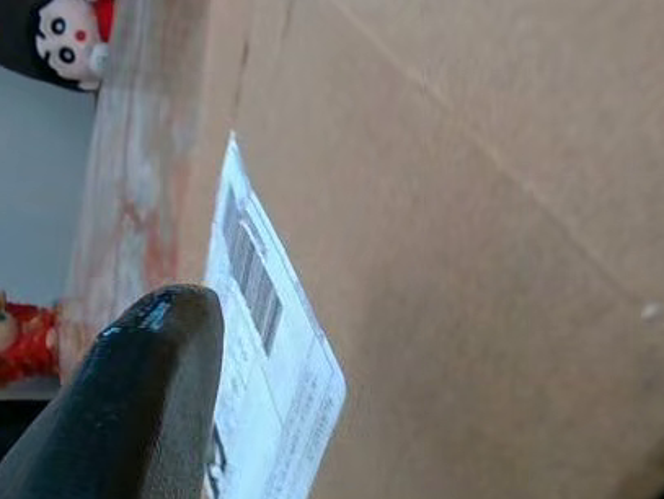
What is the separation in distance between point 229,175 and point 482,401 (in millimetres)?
121

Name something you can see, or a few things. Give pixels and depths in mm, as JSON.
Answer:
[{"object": "cardboard", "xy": [501, 237], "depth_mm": 73}]

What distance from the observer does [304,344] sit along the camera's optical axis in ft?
0.417

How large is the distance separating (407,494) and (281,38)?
0.099 metres

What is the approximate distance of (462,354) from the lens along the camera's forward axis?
0.254ft

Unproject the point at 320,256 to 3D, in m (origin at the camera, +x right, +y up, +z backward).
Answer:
(-0.002, -0.001, -0.122)

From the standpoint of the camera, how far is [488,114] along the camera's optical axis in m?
0.075

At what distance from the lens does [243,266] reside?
163mm

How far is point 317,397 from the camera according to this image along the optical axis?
0.392ft

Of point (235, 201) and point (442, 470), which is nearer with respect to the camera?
point (442, 470)

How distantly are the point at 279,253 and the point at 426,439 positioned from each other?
0.068 metres

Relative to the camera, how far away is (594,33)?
6.7 centimetres

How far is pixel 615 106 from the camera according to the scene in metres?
0.063

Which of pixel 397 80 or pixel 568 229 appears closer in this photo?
pixel 568 229

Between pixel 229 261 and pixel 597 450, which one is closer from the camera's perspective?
pixel 597 450

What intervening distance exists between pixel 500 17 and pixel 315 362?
0.070 metres

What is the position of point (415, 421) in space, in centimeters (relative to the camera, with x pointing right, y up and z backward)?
(1.1, -2.2, -8.5)

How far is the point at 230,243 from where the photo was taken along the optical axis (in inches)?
6.87
